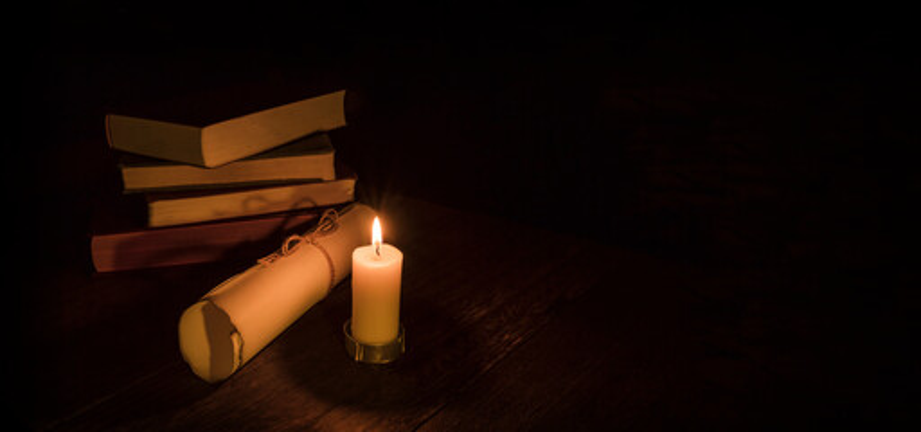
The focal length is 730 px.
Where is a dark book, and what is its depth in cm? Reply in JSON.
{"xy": [186, 240], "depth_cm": 68.1}
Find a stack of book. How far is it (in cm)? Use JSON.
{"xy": [218, 184], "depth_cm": 68.9}
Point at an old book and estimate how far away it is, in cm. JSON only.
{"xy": [225, 132], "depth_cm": 65.3}
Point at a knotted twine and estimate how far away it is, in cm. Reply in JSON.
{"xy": [310, 240], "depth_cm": 62.9}
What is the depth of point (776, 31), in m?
0.923
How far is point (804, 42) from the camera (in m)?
0.916
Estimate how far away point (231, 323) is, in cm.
54.1
